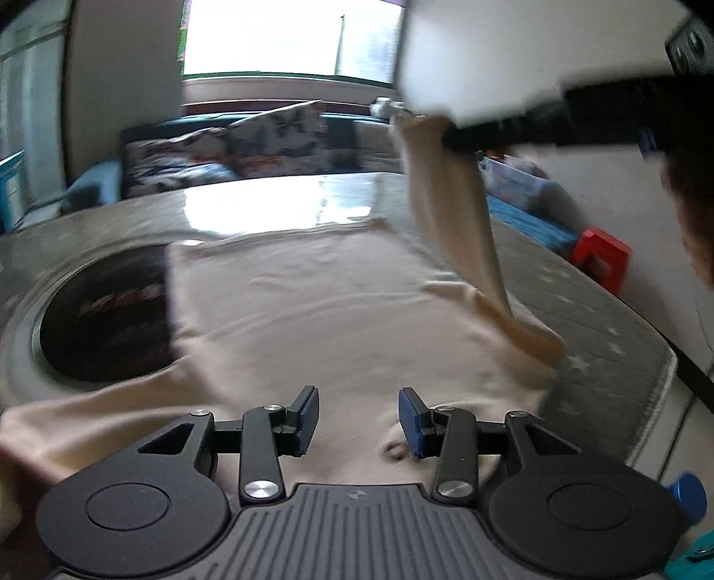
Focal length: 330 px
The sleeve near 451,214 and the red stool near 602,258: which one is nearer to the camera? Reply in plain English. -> The sleeve is closest.
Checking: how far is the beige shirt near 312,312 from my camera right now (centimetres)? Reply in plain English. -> 27.2cm, roughly.
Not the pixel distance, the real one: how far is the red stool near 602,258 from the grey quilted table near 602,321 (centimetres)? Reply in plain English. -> Roughly 143.4cm.
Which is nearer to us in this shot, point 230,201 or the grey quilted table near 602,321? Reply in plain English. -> I'd say the grey quilted table near 602,321.
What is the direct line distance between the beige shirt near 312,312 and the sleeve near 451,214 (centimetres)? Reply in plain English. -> Just about 13.9cm.
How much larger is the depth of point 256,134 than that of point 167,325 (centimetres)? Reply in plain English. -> by 147.0cm
